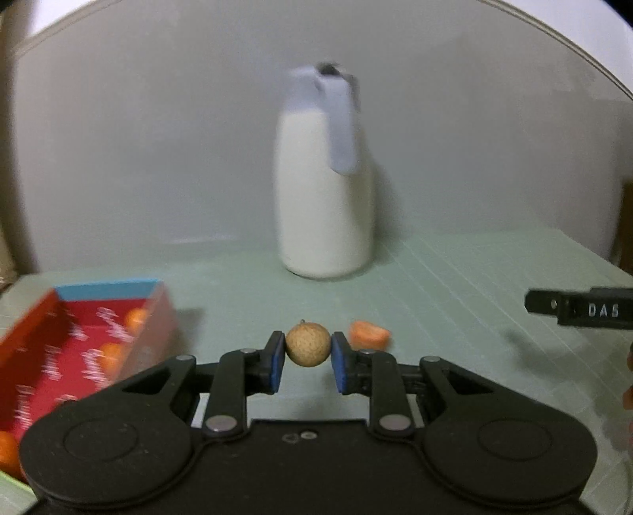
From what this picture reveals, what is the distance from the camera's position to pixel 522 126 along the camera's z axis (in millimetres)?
459

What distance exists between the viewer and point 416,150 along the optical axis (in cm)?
47.2

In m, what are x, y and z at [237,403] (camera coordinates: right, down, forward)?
(-0.019, 0.035, 0.069)

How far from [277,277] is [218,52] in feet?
1.265

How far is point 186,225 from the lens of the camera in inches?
19.14

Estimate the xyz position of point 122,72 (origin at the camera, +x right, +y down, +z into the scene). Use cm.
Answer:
(-33.8, -35.3, 35.8)

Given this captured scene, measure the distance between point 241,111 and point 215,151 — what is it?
0.263 feet

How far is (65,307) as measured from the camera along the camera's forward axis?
26.4cm

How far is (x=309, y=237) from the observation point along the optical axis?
1.165 ft

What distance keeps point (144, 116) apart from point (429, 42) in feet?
1.740

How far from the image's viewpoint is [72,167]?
409mm

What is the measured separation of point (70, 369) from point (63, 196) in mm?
418

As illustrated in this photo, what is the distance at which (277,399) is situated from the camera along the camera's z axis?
207mm

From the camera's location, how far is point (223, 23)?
0.352 m

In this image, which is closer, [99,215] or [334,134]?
[334,134]

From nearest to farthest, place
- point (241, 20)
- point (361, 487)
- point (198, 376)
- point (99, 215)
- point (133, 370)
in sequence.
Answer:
1. point (361, 487)
2. point (198, 376)
3. point (133, 370)
4. point (241, 20)
5. point (99, 215)

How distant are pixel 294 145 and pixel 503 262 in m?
0.360

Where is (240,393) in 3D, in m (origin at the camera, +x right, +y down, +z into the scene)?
(-0.019, 0.035, 0.076)

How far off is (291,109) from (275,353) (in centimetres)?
29.8

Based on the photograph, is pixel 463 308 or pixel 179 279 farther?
pixel 179 279

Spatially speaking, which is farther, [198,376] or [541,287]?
[541,287]

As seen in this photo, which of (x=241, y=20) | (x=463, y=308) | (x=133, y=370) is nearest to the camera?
(x=133, y=370)

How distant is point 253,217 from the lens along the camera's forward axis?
49.5 cm
